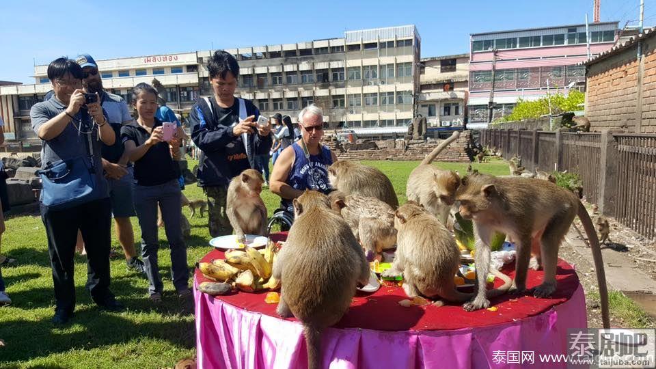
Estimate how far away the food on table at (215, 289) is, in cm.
254.5
